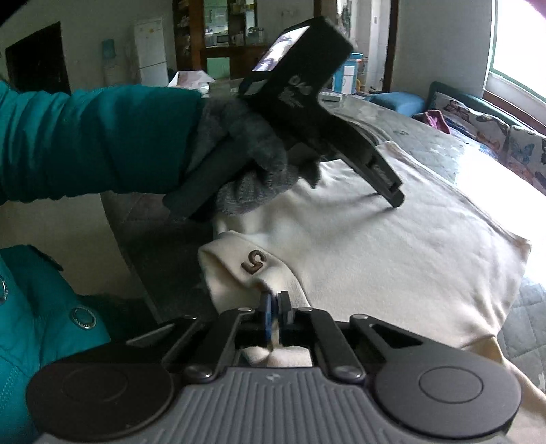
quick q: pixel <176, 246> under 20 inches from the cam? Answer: Yes
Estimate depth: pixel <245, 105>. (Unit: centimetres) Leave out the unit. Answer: 16.7
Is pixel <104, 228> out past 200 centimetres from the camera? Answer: No
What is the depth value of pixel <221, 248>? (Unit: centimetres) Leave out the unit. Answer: 18.5
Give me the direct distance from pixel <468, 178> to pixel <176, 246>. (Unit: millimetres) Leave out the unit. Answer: 457
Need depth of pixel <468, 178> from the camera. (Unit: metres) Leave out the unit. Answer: 0.334
